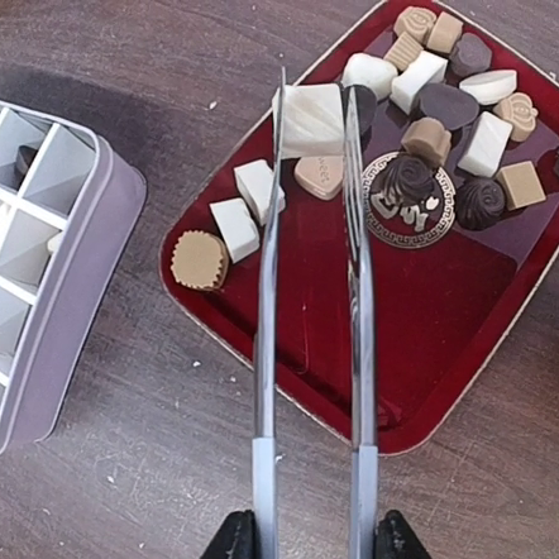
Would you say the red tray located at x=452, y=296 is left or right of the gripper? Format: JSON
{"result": "right"}

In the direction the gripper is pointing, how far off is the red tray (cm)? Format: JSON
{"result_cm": 14.2}

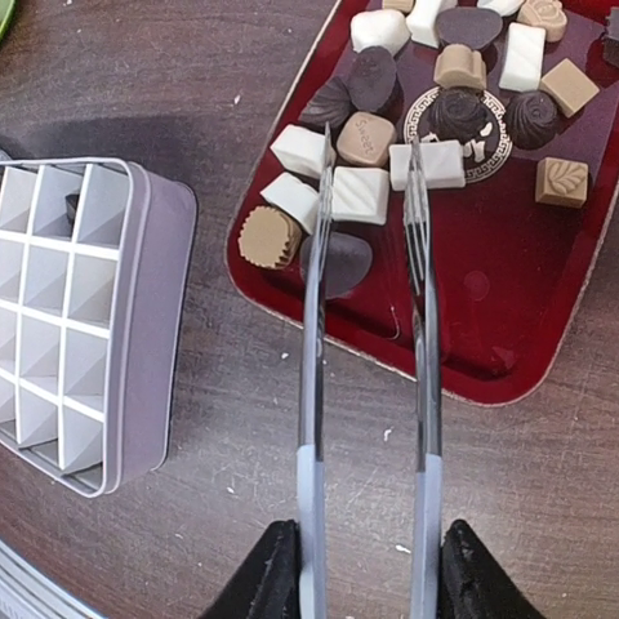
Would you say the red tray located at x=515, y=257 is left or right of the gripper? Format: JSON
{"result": "right"}

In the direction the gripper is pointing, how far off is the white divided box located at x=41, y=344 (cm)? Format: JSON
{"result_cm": 13.3}

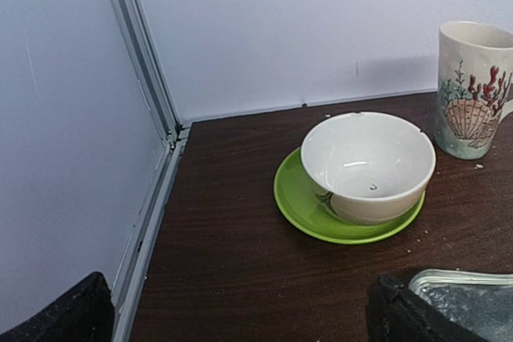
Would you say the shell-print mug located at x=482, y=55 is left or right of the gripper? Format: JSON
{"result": "right"}

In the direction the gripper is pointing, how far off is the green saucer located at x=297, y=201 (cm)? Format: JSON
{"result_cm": 17.5}

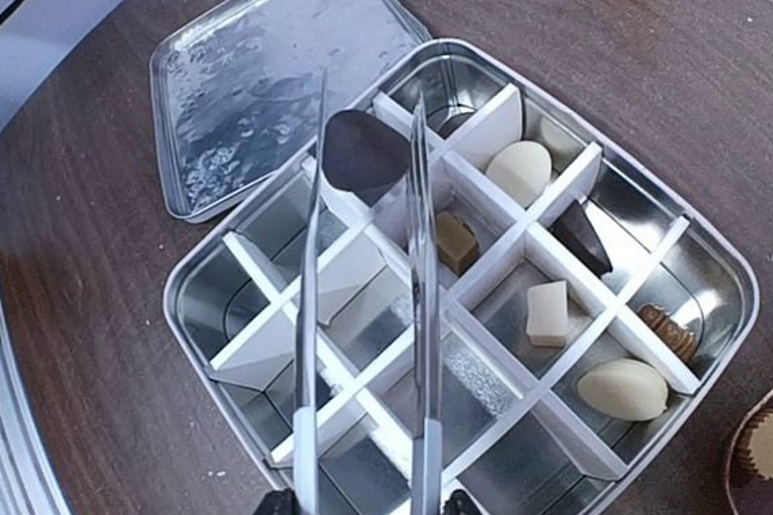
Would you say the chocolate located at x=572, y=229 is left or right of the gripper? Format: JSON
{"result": "right"}

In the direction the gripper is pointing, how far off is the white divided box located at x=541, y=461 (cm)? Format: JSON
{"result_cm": 6.4}

